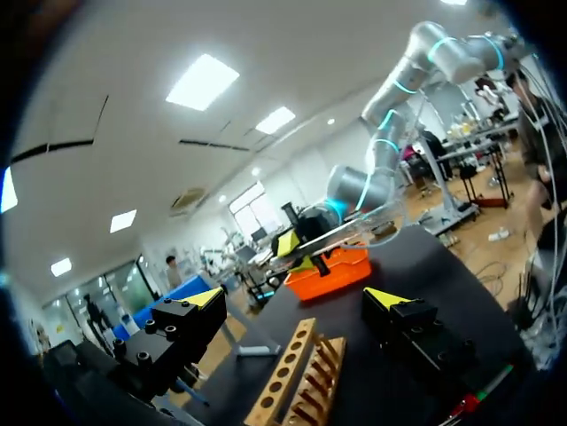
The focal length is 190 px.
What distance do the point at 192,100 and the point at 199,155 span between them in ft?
4.473

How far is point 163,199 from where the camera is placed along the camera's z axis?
3.181 metres

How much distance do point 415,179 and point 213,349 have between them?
5259 millimetres

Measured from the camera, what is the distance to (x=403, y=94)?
16.08 inches

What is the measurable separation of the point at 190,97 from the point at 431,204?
151.74 inches

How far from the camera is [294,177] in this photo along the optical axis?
5.469m

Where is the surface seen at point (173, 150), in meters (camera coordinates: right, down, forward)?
(-1.687, -1.012, 2.125)

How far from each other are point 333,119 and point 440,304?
4.644 metres

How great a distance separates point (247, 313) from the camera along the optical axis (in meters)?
2.778

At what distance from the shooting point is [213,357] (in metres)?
1.794

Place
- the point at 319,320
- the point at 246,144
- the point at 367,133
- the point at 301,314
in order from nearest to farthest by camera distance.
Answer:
1. the point at 319,320
2. the point at 301,314
3. the point at 246,144
4. the point at 367,133

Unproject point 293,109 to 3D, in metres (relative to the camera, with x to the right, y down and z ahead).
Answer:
(0.013, -2.036, 2.977)

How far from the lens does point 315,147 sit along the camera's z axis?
5124mm

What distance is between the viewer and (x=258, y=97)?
2157mm

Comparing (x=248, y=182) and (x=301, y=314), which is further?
(x=248, y=182)

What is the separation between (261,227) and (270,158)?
233.1cm

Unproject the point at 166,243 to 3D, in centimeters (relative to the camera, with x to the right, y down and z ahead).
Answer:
(-338.8, 57.0, 419.3)

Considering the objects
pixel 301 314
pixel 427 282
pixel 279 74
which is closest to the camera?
pixel 427 282

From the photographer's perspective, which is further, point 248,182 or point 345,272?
point 248,182

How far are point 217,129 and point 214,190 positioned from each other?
243.1cm

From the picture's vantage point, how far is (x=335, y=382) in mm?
221

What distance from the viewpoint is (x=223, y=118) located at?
2204 millimetres

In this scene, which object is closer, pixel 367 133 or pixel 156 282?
pixel 156 282
